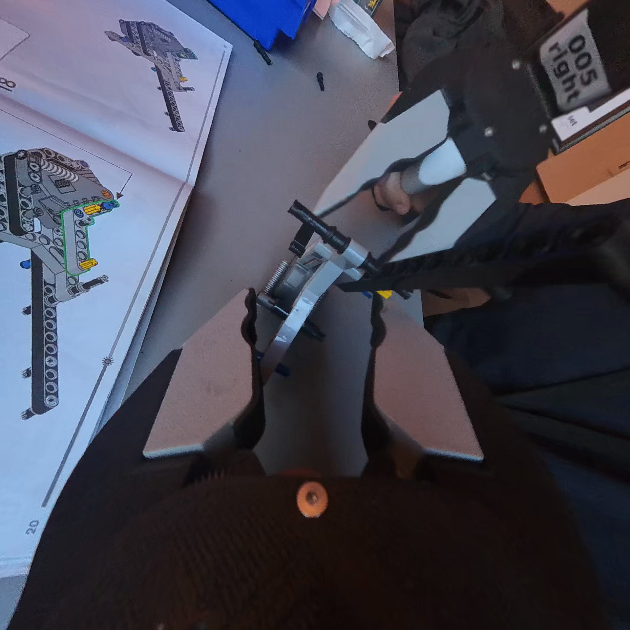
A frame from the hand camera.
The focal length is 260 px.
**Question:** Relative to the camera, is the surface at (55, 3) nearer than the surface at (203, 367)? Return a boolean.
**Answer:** false

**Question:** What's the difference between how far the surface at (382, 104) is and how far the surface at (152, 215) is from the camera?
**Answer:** 11.4 inches

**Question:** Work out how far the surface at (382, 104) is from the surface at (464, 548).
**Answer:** 21.5 inches

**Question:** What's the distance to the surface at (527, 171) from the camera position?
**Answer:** 6.6 inches

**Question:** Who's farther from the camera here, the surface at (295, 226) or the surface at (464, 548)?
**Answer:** the surface at (295, 226)

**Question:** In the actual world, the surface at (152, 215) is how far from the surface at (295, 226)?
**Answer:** 4.3 inches

